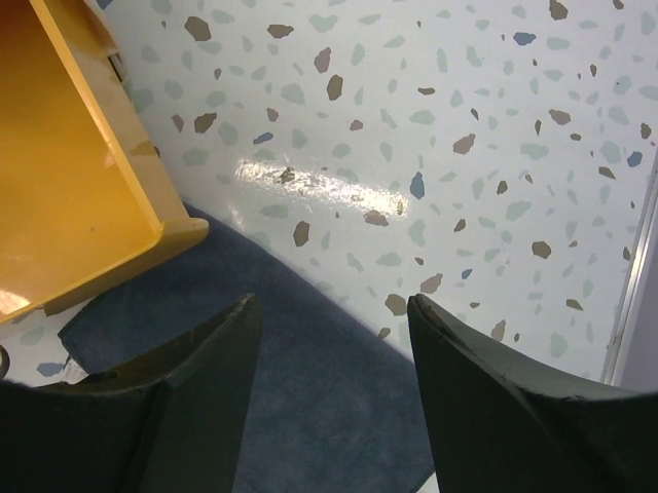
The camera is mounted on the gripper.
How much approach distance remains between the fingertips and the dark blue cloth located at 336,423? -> Approximately 0.8 in
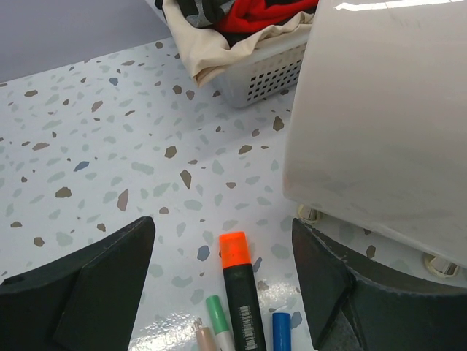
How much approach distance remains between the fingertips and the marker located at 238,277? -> Approximately 0.8 in
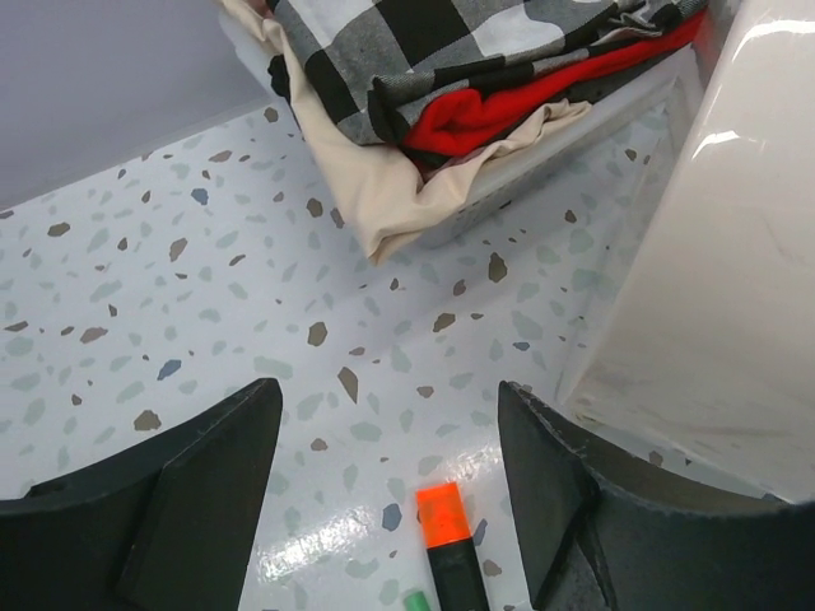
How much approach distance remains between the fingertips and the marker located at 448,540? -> Approximately 0.3 in
